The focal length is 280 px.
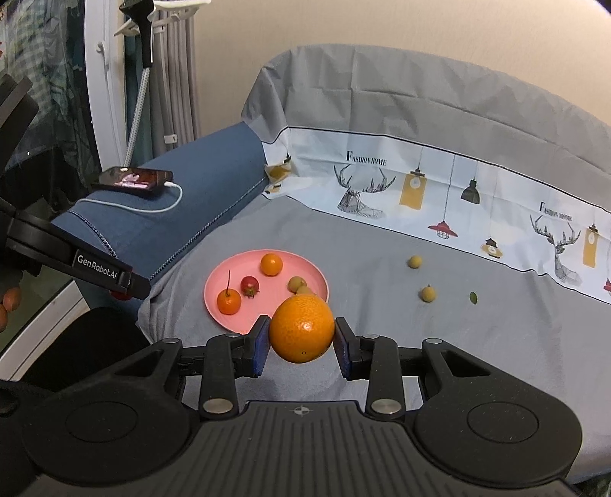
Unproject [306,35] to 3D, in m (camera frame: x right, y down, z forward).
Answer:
(0.007, -0.759, 0.770)

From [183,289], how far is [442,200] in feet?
2.219

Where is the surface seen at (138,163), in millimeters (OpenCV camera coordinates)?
(-600, -334, 871)

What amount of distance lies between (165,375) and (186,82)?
1.233 m

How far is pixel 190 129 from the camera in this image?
42.02 inches

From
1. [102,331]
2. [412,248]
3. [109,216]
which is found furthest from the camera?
[412,248]

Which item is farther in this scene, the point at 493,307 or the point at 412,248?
the point at 412,248

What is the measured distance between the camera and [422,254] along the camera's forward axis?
0.585 m

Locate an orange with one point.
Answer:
(302, 329)

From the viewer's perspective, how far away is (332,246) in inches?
23.64

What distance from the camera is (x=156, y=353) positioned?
0.264 ft

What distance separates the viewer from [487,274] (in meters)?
0.531

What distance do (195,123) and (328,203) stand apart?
786 mm

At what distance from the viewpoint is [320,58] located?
691 millimetres

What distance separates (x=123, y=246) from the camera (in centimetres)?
37.1

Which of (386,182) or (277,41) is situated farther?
(277,41)

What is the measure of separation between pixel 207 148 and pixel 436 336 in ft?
2.045

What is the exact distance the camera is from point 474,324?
426mm
